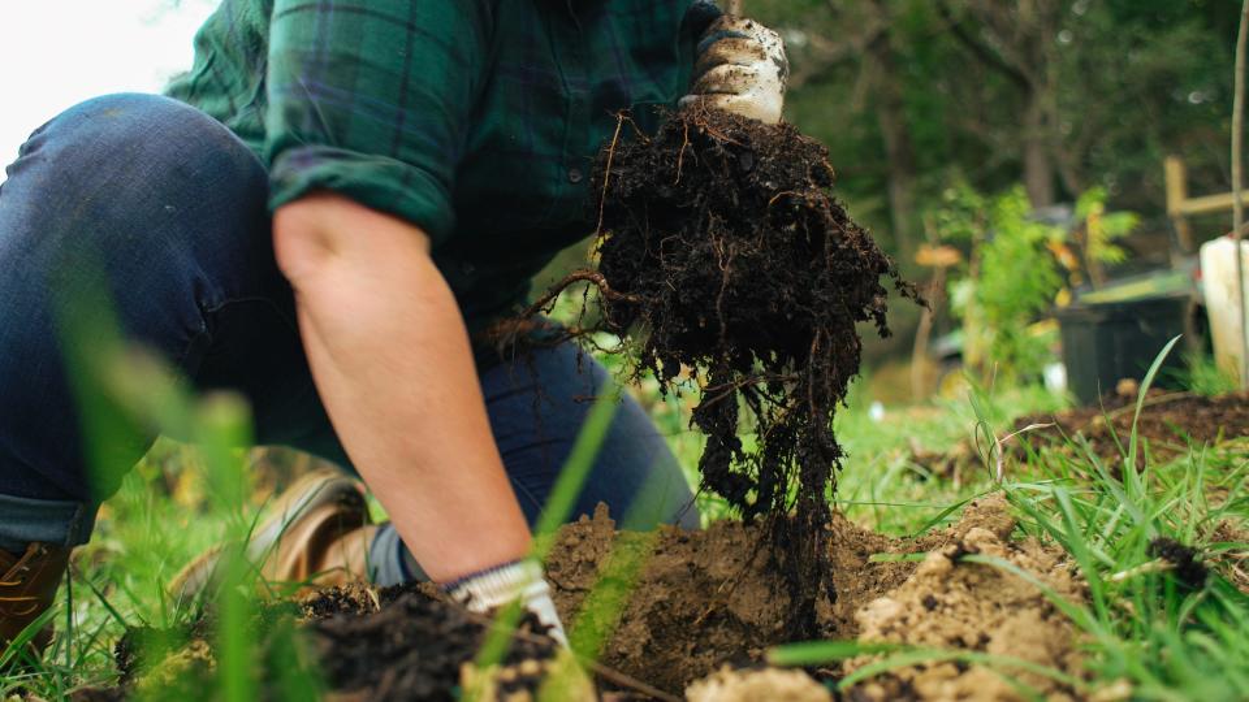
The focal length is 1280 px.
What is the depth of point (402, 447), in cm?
83.0
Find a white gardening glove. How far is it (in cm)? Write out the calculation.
Pixel: (510, 592)
Endpoints: (444, 585), (554, 606)
Span in the image = √((554 − 444)² + (606 − 585)²) = 112 px
Physical span ≈ 7.2 cm
Distance = focal length × physical span ÷ span in the image = 1280 × 7.2 ÷ 112 = 82.3 cm
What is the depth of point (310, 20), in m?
0.89
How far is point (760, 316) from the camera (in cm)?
91.1
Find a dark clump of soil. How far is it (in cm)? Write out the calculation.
Pixel: (744, 310)
Endpoints: (686, 111), (815, 633)
Span in the image = √((815 − 686)² + (633 − 111)²) = 538 px
Physical span ≈ 38.7 cm
Distance = focal length × physical span ÷ span in the image = 1280 × 38.7 ÷ 538 = 92.1 cm
